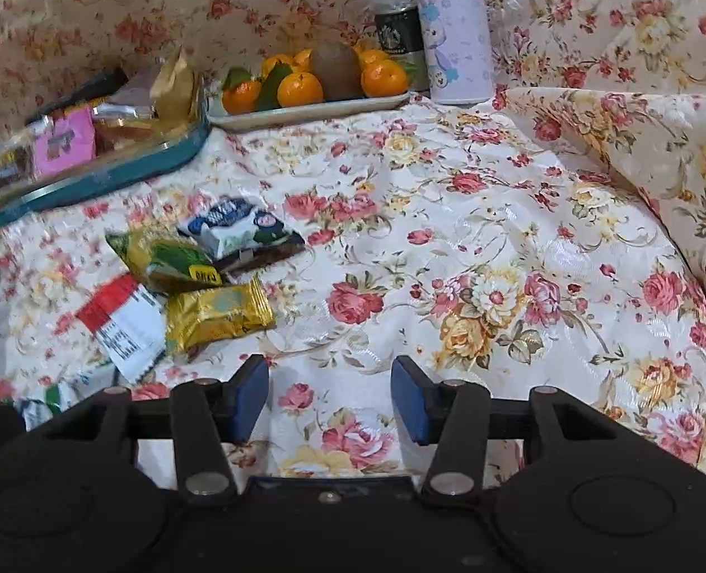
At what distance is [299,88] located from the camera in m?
0.322

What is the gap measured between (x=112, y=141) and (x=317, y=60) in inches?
7.81

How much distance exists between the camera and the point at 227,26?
14.52 inches

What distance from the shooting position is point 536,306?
0.176m

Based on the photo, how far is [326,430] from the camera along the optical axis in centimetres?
15.3

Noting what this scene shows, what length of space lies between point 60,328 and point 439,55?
356mm

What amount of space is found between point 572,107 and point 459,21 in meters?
0.139

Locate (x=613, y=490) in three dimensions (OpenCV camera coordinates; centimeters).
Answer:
(4.1, 3.2, 5.0)

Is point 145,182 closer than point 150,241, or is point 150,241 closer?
point 150,241

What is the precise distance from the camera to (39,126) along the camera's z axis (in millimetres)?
329

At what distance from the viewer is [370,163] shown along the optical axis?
274 millimetres

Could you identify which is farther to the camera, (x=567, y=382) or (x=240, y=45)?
(x=240, y=45)

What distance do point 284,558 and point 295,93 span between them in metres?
0.344

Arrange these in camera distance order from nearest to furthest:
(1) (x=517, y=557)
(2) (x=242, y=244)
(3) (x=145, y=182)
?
(1) (x=517, y=557), (2) (x=242, y=244), (3) (x=145, y=182)

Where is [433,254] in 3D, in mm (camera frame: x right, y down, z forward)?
(42, -16, 213)

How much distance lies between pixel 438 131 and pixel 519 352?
0.200 meters

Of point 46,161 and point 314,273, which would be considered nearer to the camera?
point 314,273

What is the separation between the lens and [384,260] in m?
0.214

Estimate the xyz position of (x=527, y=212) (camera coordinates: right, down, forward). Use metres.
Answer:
(0.100, -0.041, 0.220)

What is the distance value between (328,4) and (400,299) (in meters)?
0.349

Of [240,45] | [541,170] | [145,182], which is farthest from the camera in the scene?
[240,45]

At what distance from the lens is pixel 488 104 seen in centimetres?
32.7

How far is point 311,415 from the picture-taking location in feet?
0.517
